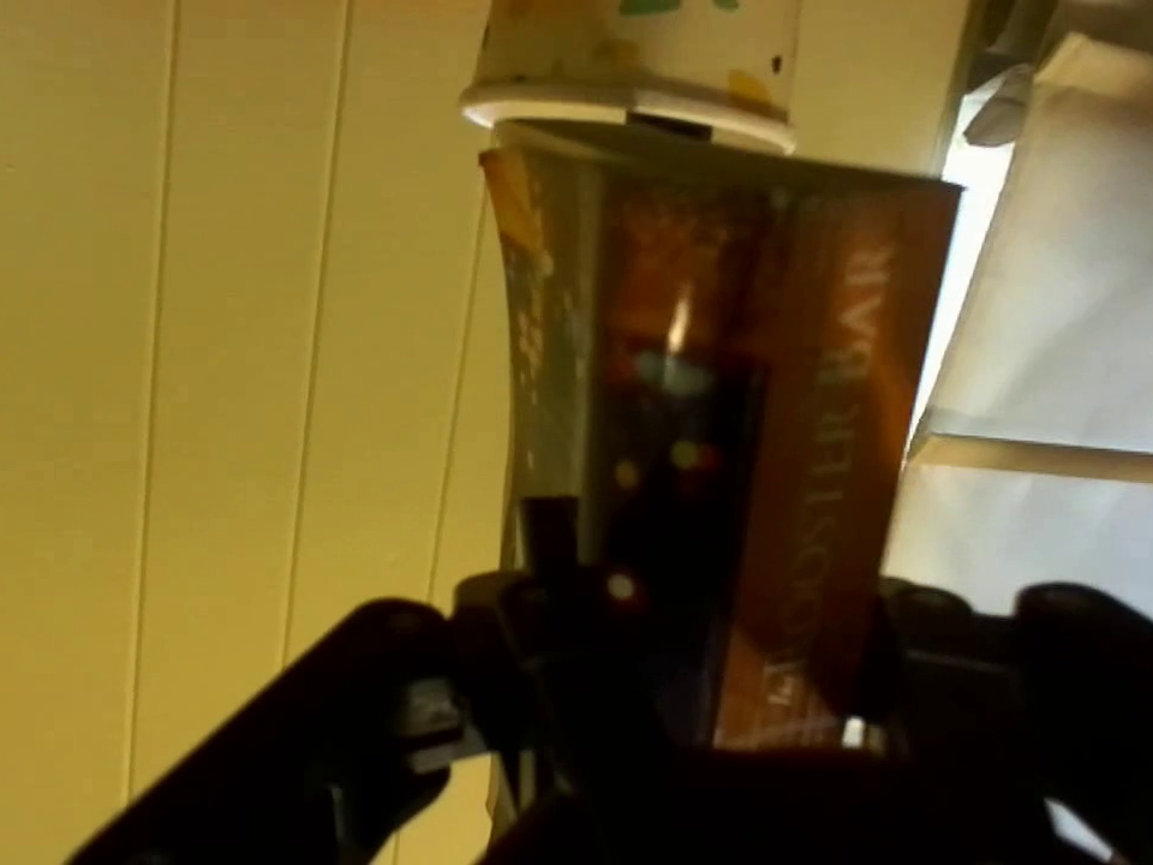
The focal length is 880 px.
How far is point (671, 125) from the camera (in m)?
0.197
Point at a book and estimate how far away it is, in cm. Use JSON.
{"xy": [728, 407], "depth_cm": 11.3}
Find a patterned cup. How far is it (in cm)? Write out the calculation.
Pixel: (639, 55)
Edges: (477, 65), (790, 76)
Apparent size = √((790 - 477)² + (76 - 65)²) = 313 px
Physical size ≈ 7.4 cm
Distance from the camera = focal length × physical size / apparent size = 880 × 7.4 / 313 = 20.8 cm
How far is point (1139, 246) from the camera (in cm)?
50.4
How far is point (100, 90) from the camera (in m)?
0.427
